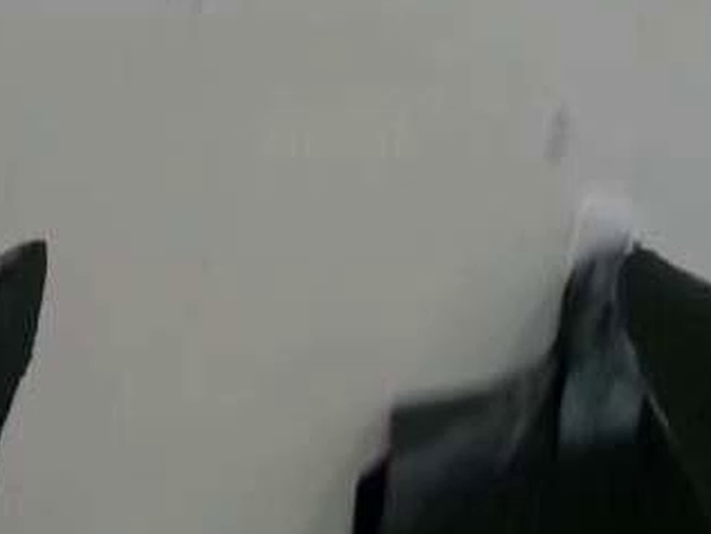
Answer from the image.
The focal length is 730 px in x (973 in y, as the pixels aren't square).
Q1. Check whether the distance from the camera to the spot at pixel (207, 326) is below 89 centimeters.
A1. Yes.

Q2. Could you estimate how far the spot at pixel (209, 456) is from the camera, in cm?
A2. Roughly 49.1 centimeters from the viewpoint.

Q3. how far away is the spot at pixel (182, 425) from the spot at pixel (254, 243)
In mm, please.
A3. About 106 millimeters apart.

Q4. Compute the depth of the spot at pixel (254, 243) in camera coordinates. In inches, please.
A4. Roughly 19.6 inches from the viewpoint.

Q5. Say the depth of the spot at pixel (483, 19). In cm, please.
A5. It's 53.8 centimeters away.

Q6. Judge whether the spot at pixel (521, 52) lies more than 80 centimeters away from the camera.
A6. No.

